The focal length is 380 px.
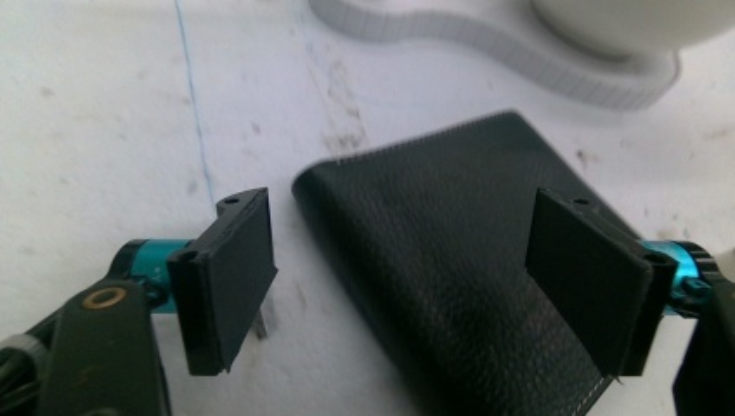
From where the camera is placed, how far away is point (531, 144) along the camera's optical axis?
166 millimetres

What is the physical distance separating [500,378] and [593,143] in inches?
5.83

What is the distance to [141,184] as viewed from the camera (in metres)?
0.116

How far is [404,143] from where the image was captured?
0.143 meters

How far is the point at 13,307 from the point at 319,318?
74 mm

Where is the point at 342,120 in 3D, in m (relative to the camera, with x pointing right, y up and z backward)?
(-0.010, 0.036, -0.154)

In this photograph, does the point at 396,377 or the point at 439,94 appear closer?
the point at 396,377

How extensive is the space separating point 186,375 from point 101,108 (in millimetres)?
95

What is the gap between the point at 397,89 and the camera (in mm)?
175

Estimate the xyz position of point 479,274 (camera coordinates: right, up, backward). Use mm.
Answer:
(33, -20, -112)

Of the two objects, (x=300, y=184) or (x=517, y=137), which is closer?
(x=300, y=184)

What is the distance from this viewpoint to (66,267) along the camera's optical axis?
9.8cm

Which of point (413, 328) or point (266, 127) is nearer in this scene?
point (413, 328)

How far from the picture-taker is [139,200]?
11.3 cm

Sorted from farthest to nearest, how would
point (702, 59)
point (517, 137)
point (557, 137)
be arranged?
1. point (702, 59)
2. point (557, 137)
3. point (517, 137)

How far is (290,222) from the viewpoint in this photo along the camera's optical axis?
122 mm

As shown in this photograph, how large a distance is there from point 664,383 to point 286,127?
0.528 feet

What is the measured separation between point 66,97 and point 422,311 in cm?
13.5

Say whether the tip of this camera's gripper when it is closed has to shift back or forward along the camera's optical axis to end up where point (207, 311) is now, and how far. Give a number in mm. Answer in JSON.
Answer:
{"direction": "back", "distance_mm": 51}

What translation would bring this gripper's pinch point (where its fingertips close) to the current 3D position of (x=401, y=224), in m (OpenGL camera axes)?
(0.001, 0.002, -0.004)

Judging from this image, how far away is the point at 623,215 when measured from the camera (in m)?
0.169

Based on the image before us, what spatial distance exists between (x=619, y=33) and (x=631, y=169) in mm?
71

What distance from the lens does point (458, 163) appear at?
142 mm

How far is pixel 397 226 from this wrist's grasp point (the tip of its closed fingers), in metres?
0.004

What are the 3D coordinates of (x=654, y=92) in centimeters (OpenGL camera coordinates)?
(17.0, 6.8, -22.1)

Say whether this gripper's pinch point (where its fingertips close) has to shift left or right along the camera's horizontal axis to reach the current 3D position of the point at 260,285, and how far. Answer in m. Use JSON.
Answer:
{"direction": "left", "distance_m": 0.033}

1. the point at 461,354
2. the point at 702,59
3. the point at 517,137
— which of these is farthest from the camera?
the point at 702,59
